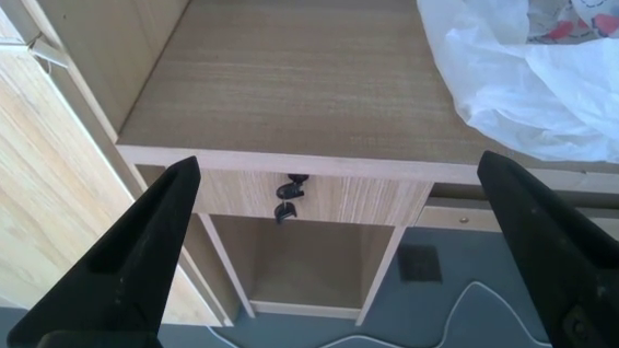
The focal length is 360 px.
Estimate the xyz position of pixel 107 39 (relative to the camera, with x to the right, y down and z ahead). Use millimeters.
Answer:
(-167, -111, 295)

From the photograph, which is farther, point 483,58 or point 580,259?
point 483,58

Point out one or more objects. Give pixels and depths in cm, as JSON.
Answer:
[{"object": "key", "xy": [287, 197], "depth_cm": 35.6}, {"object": "shopping bag", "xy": [546, 67], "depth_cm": 26.3}]

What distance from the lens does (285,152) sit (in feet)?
1.033

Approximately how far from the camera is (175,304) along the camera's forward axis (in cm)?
64.9

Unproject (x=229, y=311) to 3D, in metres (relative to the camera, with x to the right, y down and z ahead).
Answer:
(-0.169, 0.292, 0.750)

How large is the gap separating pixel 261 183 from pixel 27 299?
64.2 centimetres

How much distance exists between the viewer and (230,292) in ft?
2.418

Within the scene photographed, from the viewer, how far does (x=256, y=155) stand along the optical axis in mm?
317

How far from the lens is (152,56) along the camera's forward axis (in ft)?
1.222

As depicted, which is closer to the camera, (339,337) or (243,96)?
(243,96)

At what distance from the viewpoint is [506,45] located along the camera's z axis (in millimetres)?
279

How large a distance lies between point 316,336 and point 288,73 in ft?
2.130

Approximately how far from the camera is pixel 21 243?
0.474m

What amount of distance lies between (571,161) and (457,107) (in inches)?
4.15

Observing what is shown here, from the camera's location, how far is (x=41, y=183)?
1.165 feet

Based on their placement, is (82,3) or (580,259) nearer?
(580,259)

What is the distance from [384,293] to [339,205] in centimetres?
58.4
